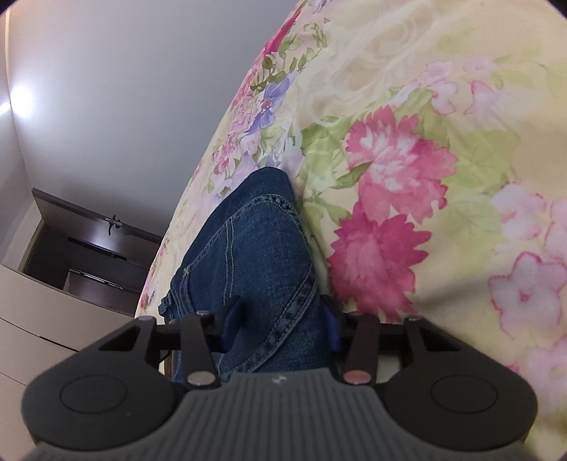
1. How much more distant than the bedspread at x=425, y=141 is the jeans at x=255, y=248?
about 4.9 cm
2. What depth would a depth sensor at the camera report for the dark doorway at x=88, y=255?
about 394.4 cm
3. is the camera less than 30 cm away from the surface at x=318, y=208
yes
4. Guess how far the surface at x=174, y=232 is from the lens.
about 68.3 cm
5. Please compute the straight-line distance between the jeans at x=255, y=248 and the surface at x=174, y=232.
about 59.9 cm
